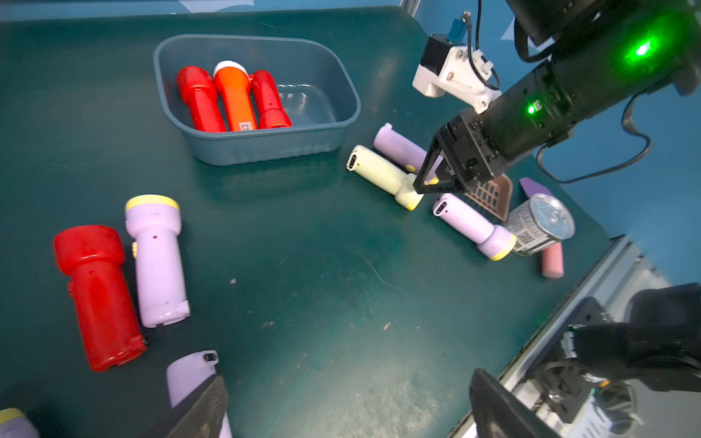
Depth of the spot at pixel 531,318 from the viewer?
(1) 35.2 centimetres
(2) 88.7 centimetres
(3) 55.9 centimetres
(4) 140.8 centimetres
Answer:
1
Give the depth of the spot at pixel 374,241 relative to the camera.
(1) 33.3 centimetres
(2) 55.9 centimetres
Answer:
1
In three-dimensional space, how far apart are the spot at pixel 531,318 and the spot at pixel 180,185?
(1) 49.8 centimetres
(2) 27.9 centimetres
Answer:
1
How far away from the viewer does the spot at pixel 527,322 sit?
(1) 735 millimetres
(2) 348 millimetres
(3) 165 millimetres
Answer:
2
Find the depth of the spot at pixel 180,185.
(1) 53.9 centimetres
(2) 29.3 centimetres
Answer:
2
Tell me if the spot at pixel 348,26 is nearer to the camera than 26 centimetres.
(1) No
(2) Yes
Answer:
1
